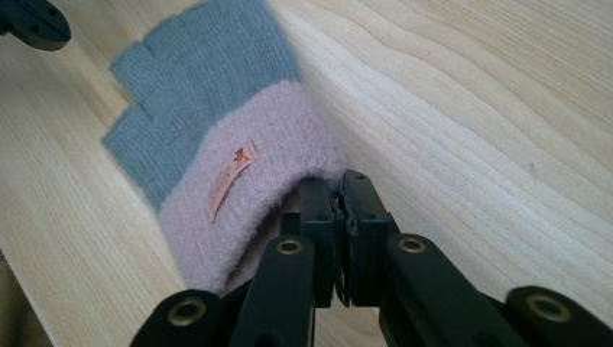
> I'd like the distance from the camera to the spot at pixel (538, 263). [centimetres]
13.6 centimetres.
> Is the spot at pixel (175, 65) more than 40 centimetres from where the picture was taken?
No.
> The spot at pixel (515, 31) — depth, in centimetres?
16.7 centimetres.
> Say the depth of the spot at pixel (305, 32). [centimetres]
18.1 centimetres.
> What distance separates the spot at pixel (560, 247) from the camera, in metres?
0.137 metres.
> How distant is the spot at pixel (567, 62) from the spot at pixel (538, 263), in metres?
0.104 metres.
